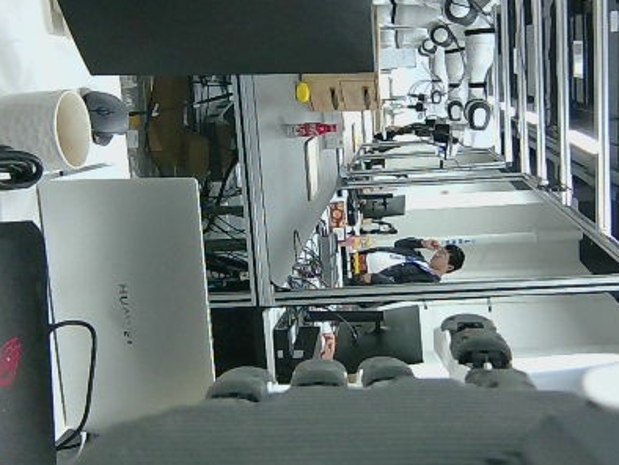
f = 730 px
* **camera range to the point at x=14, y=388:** 73 centimeters
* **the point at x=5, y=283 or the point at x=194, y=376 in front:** the point at x=5, y=283
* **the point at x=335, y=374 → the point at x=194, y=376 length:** 76 centimeters
